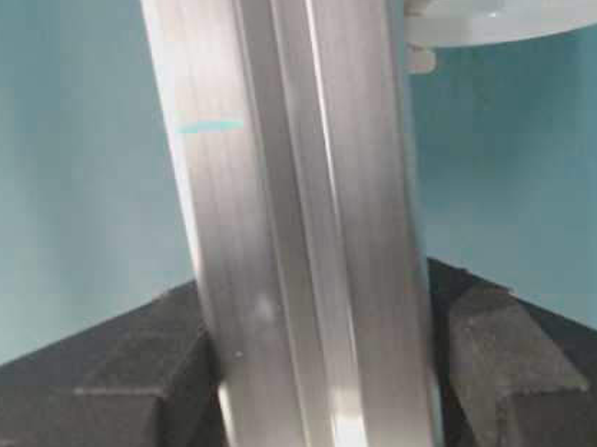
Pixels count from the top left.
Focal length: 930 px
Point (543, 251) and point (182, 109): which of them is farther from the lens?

point (543, 251)

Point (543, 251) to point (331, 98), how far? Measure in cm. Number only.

19.4

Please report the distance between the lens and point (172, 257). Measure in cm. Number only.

30.1

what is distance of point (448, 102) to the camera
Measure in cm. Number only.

28.0

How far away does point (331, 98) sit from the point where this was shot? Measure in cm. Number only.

11.0

